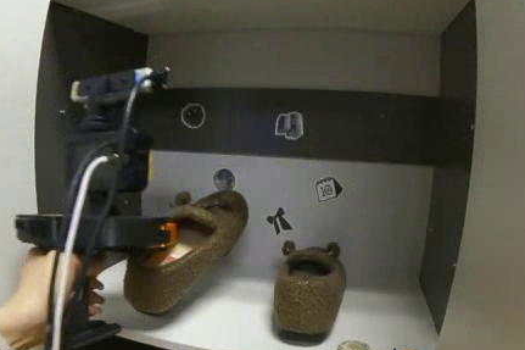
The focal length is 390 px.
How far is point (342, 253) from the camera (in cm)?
63.0
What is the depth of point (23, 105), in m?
0.364
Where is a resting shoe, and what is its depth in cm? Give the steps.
Location: (308, 294)
Endpoints: (273, 293), (344, 293)
Apparent size = 344 - 273 = 71 px
Real size ~ 8.2 cm
Depth = focal length * real size / apparent size = 390 * 8.2 / 71 = 45.0 cm
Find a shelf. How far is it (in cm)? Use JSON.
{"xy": [229, 322], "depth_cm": 44.6}
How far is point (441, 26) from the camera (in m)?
0.489
